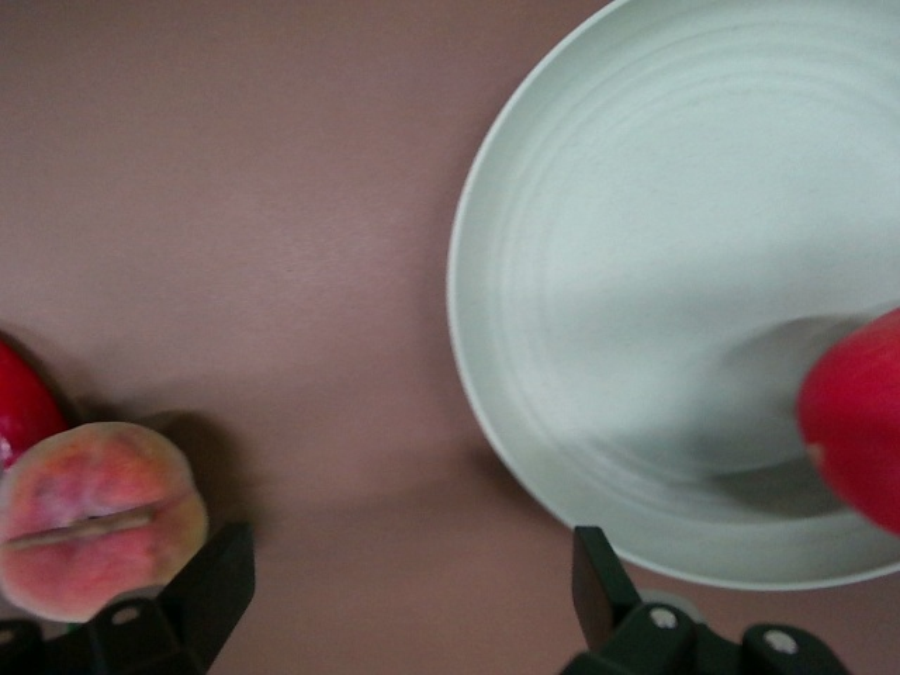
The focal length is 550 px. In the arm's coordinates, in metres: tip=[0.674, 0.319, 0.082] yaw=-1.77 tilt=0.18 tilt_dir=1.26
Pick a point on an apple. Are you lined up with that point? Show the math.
Apple: pixel (862, 414)
Spot straight below the gripper: (459, 454)
Gap right in the picture ≈ 0.137 m
Gap up in the picture ≈ 0.033 m
Picture right, in the arm's axes = (cos(yaw), sin(yaw)) = (cos(-1.77), sin(-1.77)) = (-0.198, -0.980)
Picture up, in the arm's axes = (-sin(yaw), cos(yaw)) = (0.980, -0.198)
Move = gap right × picture right + gap up × picture up = 0.137 × (-0.198, -0.980) + 0.033 × (0.980, -0.198) = (0.005, -0.141) m
Target = tip + move = (0.674, 0.319) + (0.005, -0.141) = (0.679, 0.178) m
Length of the move = √(0.005² + (-0.141)²) = 0.141 m
Lined up (within 0.02 m)? 0.141 ≥ 0.02, so no
